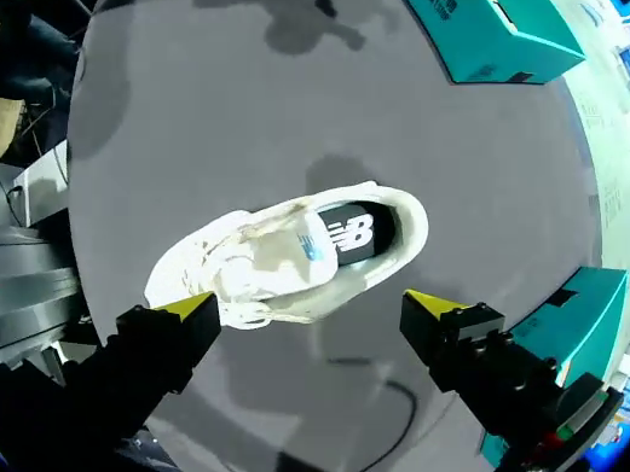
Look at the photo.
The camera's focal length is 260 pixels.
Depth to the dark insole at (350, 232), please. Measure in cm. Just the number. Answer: 24.3
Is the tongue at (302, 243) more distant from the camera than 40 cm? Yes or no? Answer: No.
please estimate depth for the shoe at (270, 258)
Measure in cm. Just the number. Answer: 21.4
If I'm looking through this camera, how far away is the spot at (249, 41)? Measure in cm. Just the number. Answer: 26.7
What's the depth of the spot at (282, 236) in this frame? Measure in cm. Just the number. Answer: 20.8
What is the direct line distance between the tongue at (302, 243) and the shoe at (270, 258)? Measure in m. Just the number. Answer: 0.031
